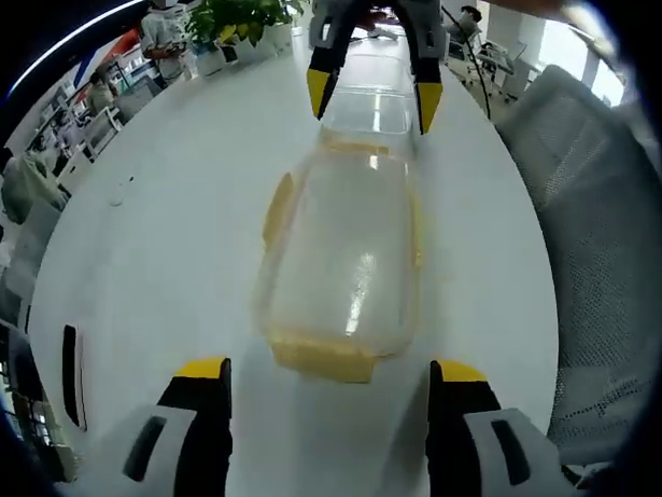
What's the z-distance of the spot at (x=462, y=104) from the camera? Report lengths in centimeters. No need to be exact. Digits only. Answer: 28
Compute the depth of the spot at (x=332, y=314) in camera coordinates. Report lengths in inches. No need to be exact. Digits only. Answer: 6
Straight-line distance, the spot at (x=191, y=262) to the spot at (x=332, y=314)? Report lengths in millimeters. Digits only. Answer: 135
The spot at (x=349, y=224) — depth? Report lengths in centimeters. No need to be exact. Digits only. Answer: 18
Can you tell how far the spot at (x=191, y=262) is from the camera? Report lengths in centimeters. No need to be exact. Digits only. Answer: 18
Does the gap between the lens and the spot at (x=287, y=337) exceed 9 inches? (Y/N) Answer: N
